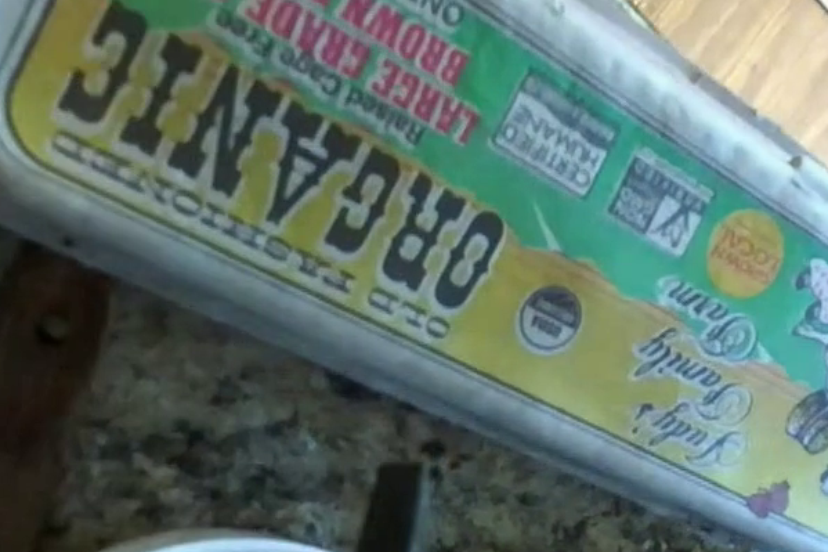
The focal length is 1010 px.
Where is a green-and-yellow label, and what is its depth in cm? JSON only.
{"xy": [274, 89], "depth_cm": 19.3}
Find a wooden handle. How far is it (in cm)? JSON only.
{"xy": [53, 292], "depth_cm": 23.2}
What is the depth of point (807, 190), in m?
0.250
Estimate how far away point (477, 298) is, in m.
0.222
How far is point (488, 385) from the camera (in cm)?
22.9
